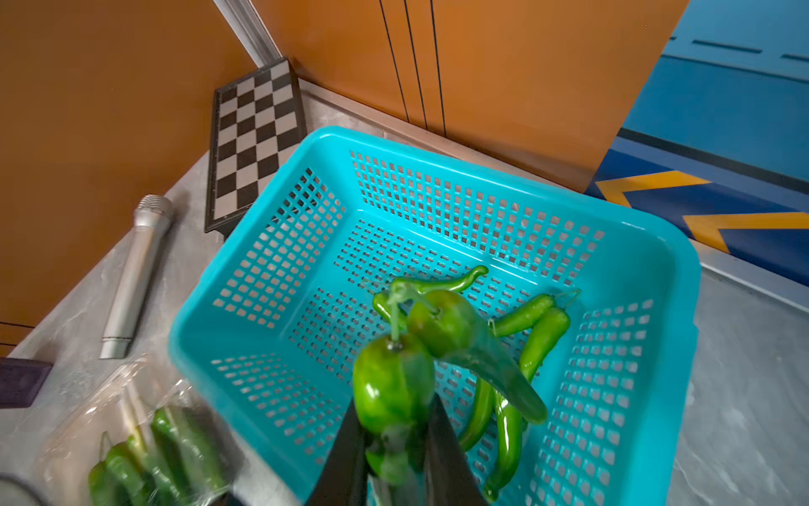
Let's figure out how wide the glossy slender green pepper at <394, 370> is. Report lengths in mm.
=> About 19 mm
Give me a length estimate for the glossy slender green pepper at <394, 370>. Report lengths in mm.
=> About 37 mm
Please report the distance between the lens and the glossy slender green pepper at <394, 370>. Report lengths in mm.
=> About 72 mm
